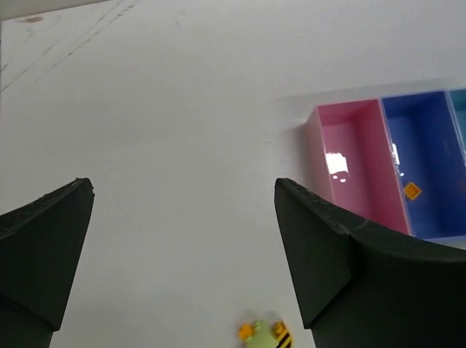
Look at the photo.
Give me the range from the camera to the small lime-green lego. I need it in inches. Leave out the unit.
15.2
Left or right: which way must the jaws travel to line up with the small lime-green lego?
right
